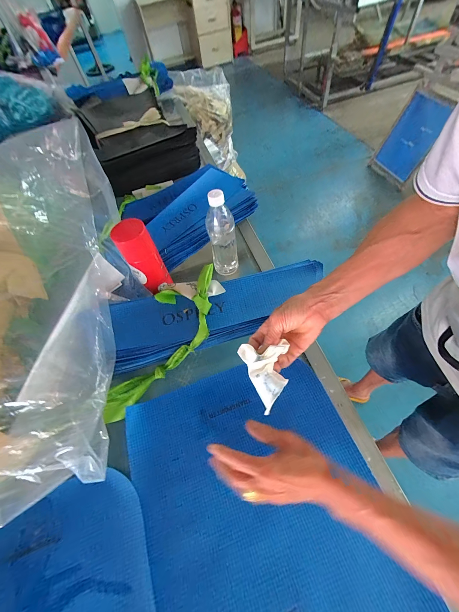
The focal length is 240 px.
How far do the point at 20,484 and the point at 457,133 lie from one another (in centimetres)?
66.1

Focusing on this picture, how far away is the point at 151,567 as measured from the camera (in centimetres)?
33.8

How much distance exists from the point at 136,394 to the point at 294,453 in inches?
11.43

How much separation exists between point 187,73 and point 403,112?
1.205 metres

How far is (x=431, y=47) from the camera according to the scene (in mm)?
1717

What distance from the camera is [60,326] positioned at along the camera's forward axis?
42.0 centimetres

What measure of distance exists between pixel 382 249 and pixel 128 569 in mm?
572

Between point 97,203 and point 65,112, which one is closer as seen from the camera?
point 97,203

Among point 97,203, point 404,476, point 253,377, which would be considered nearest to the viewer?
point 253,377

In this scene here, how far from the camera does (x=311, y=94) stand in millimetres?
1966

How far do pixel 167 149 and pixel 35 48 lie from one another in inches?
54.99

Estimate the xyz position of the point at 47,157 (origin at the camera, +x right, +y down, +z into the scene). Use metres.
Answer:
(-0.354, -0.288, 0.466)

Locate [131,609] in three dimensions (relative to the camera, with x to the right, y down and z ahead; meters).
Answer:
(-0.130, 0.402, 0.317)

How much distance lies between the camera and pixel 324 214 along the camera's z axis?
1524mm

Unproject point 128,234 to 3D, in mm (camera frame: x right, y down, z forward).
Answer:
(-177, -123, 417)

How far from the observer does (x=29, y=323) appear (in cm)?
52.4

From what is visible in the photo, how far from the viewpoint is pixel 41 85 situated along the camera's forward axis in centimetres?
117.1

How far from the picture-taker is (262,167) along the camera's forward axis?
173.4 centimetres

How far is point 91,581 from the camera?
1.092 ft

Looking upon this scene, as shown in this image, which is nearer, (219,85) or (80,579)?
(80,579)

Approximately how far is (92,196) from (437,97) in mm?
1761

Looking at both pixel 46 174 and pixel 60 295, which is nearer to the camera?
pixel 46 174

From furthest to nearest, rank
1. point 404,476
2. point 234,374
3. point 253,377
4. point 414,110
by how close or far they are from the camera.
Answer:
point 414,110, point 404,476, point 234,374, point 253,377
